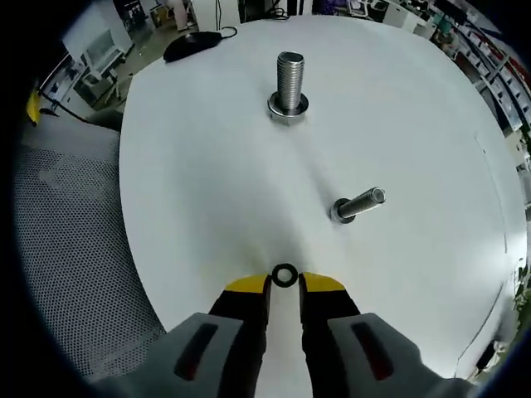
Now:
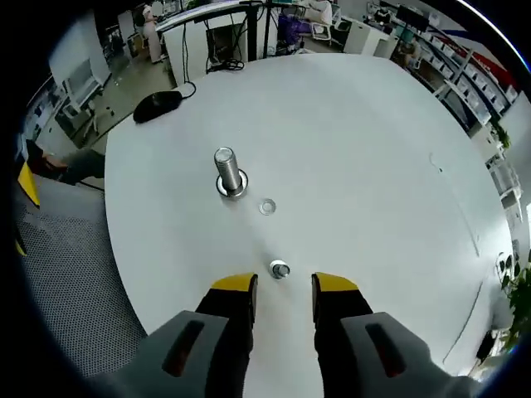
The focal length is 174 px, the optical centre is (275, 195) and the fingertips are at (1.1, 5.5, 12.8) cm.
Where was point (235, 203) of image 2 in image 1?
[288, 128]
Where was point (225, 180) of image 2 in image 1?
[284, 93]
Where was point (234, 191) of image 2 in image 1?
[289, 111]
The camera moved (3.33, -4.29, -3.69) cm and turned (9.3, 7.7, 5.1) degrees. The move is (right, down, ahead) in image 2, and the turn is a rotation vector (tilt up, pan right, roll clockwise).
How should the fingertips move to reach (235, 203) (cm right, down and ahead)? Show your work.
In image 1: (288, 128)
Lens distortion: too large to triangulate
Depth by eye: about 19.5 cm
Right of the camera = (x - centre x) * depth / focal length = (235 - 275) * 19.5 / 174 = -4.5 cm
Down from the camera = (y - centre y) * depth / focal length = (203 - 195) * 19.5 / 174 = 0.9 cm
Offset = (right, down, depth) - fingertips = (-4.5, 0.9, 19.5) - (1.1, 5.5, 12.8) = (-5.6, -4.6, 6.7) cm
If I closed now, would that point be between the fingertips? no
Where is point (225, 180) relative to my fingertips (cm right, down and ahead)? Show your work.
In image 1: (284, 93)
Lens distortion: too large to triangulate
Depth by eye: about 16.8 cm
Right of the camera: about -5.0 cm
Down from the camera: about -1.5 cm
Offset = (right, down, depth) - fingertips = (-5.0, -1.5, 16.8) - (1.1, 5.5, 12.8) = (-6.1, -7.0, 4.0) cm
If I closed now, would that point be between the fingertips? no
